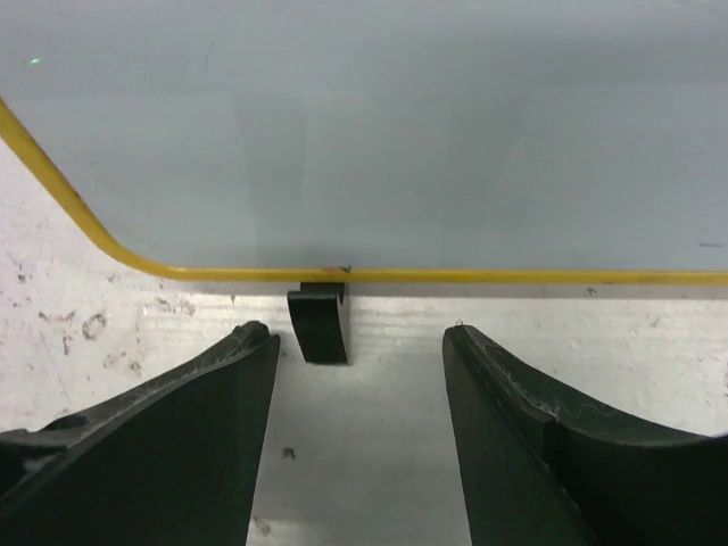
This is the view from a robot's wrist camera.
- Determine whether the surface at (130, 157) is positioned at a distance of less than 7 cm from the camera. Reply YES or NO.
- NO
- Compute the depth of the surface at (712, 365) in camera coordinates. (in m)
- Close to 0.147 m.
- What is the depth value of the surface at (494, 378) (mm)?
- Close to 96 mm.
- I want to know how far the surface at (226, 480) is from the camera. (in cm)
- I'd say 9.9 cm.
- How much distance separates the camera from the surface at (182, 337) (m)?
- It's roughly 0.160 m from the lens.
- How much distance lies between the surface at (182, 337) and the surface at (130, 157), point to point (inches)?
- 2.9 in or so.
